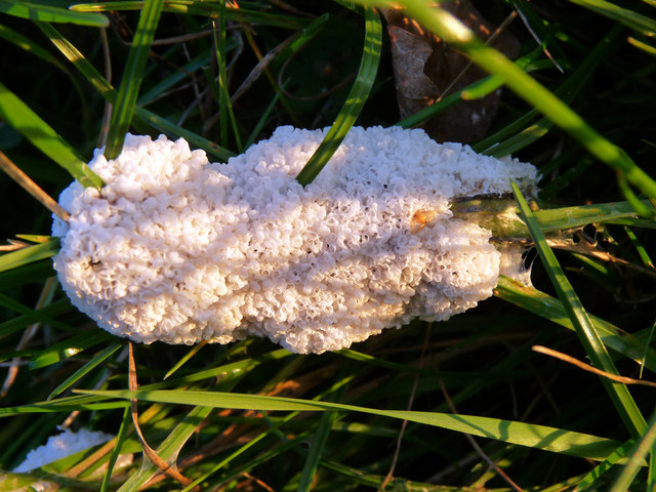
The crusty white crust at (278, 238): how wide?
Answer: 0.032 meters
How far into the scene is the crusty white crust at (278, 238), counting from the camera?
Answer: 0.120 meters
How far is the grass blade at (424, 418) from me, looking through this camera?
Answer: 0.123 meters
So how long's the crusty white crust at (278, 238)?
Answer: 0.071 meters
